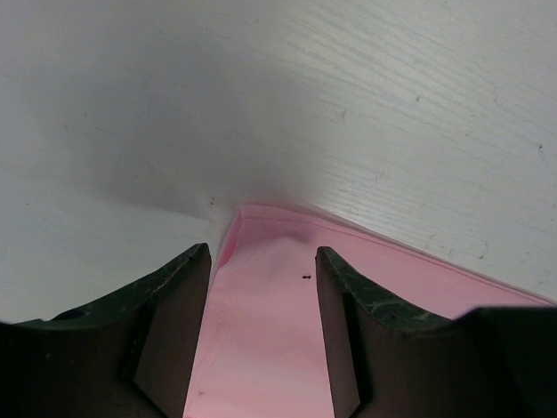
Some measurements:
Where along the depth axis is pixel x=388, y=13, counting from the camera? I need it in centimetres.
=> 12.7
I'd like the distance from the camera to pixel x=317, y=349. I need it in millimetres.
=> 209
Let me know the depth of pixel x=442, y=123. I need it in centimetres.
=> 14.7
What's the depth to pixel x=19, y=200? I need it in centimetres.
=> 15.7
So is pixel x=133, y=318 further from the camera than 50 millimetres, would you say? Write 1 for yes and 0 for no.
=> 1
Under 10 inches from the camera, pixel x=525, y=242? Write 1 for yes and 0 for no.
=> 1
